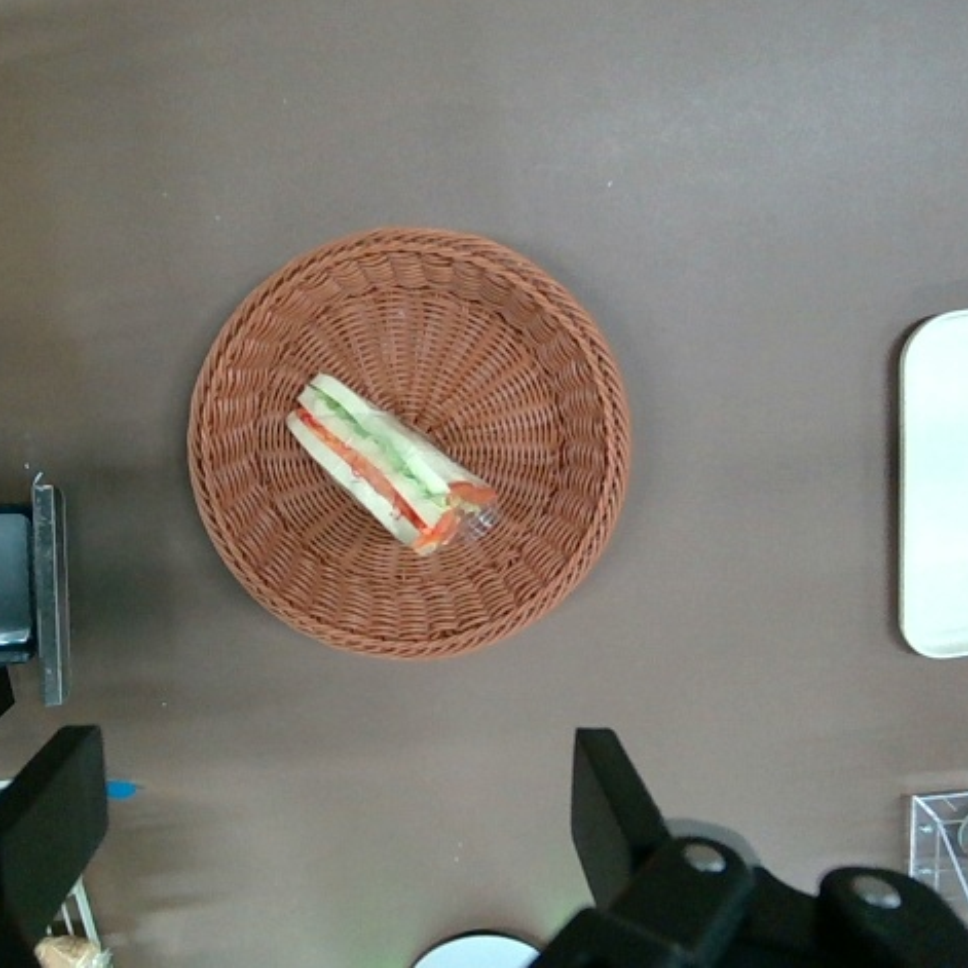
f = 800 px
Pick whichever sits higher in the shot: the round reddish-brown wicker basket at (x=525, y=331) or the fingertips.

the round reddish-brown wicker basket at (x=525, y=331)

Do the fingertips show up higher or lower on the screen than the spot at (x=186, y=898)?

higher

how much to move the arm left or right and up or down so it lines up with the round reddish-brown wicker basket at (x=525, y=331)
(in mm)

right 97 mm, up 92 mm

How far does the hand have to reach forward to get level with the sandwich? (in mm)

336 mm

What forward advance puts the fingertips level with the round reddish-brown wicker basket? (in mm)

401 mm

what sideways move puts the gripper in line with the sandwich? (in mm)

right 4 mm

